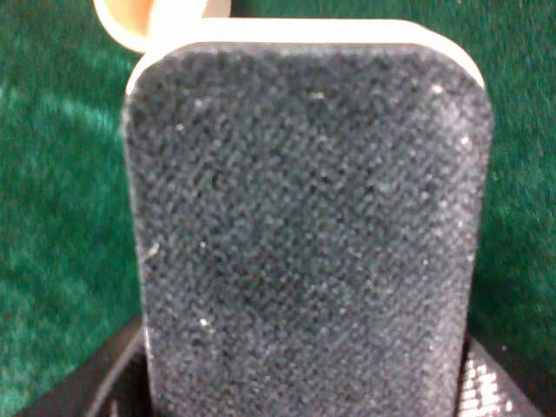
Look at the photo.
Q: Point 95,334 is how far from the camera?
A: around 29.1 centimetres
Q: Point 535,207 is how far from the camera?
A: around 23.4 centimetres
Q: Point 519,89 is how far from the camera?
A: around 23.2 centimetres
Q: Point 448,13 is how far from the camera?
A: around 23.5 centimetres
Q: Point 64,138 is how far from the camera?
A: around 28.5 centimetres
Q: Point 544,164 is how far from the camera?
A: around 23.2 centimetres
